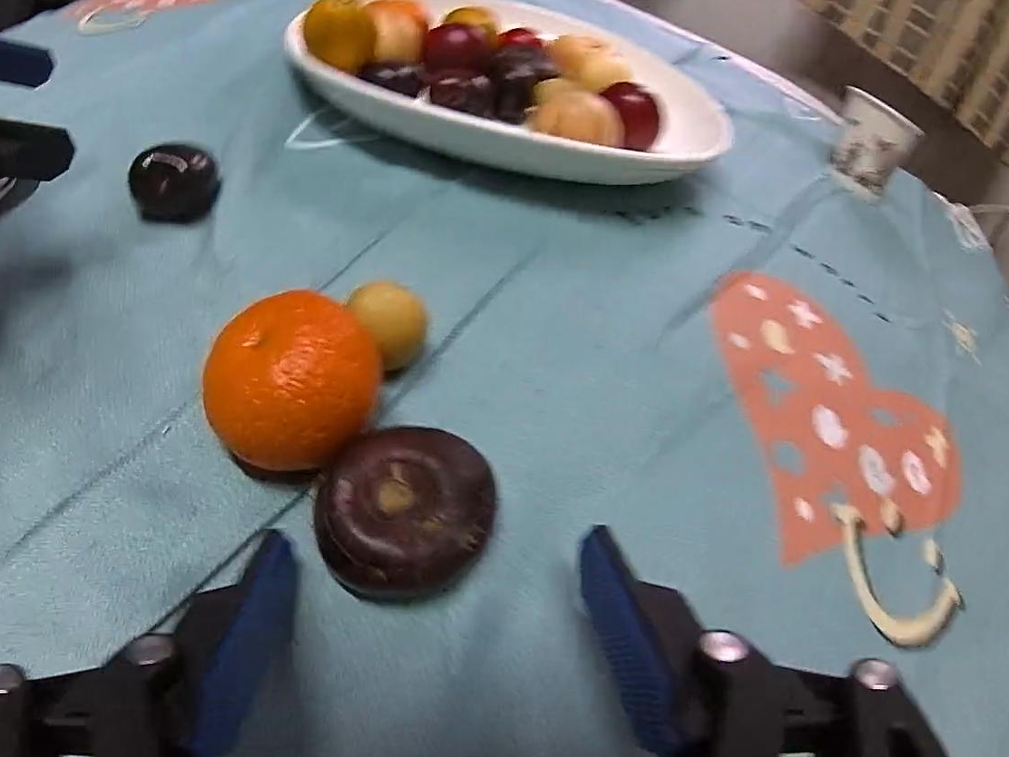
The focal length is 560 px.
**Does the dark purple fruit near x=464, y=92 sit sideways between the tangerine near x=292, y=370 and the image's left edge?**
no

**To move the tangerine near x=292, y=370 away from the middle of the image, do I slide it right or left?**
left

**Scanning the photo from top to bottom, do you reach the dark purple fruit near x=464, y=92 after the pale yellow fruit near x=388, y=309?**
no

